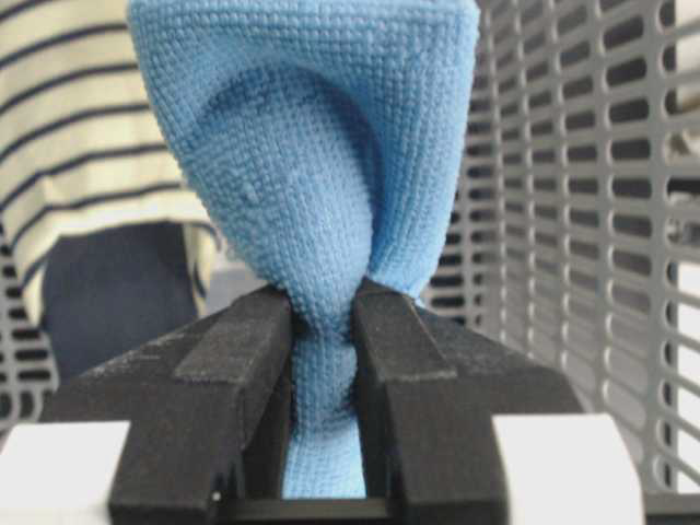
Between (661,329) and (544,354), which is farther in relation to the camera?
(544,354)

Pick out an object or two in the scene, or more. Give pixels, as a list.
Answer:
- slotted basket walls (580, 218)
- blue cloth (317, 164)

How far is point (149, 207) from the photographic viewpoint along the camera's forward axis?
0.33m

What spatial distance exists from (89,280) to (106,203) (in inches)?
3.08

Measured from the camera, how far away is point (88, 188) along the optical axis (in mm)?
326

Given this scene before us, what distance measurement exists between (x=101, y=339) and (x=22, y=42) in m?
0.16

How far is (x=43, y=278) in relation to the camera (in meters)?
0.39

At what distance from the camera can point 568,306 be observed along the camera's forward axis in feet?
1.22

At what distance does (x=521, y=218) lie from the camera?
41.9 cm

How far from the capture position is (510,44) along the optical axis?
0.40 metres

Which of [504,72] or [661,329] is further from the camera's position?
[504,72]

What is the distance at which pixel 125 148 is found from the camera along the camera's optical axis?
12.89 inches

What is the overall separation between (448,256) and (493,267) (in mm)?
31

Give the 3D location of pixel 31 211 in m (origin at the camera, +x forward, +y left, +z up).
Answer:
(0.334, 0.148, 0.022)

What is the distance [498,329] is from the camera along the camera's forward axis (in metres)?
0.46

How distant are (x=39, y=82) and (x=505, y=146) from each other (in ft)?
0.86

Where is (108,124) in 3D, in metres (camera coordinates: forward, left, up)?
(0.327, 0.108, 0.063)
